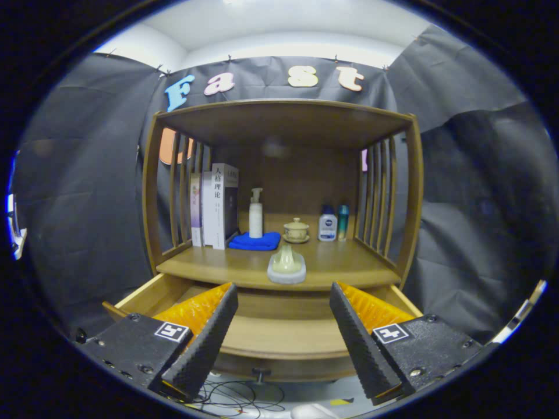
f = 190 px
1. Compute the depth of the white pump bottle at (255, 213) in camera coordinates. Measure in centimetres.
Approximately 61.0 centimetres.
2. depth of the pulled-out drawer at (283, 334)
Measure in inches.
10.8 inches.
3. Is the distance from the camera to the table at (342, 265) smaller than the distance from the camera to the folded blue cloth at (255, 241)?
Yes
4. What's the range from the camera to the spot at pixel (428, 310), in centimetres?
The spot at pixel (428, 310) sits about 55.0 centimetres away.
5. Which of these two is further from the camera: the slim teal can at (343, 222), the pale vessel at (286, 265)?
I think the slim teal can.
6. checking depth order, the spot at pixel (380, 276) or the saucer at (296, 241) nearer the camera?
The spot at pixel (380, 276), I think.
